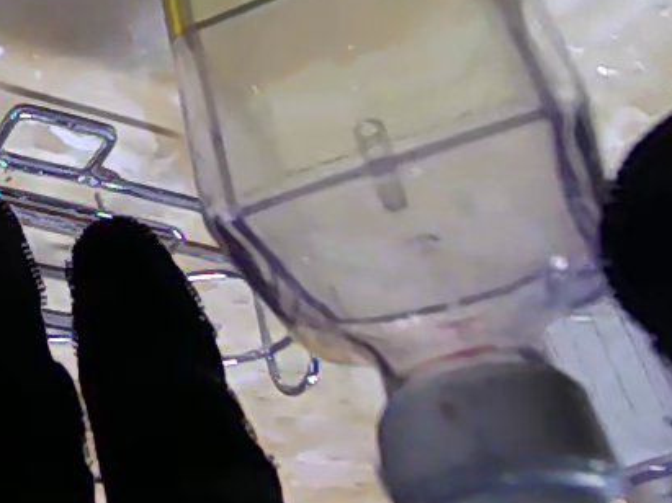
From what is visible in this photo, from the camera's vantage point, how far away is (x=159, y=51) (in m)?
0.207

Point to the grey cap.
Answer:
(497, 469)

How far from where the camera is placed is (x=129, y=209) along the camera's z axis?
0.259 meters

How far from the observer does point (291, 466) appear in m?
0.467

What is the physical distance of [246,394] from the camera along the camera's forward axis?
384 mm

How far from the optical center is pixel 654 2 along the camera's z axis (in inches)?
9.01

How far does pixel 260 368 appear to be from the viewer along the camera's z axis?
0.365 m
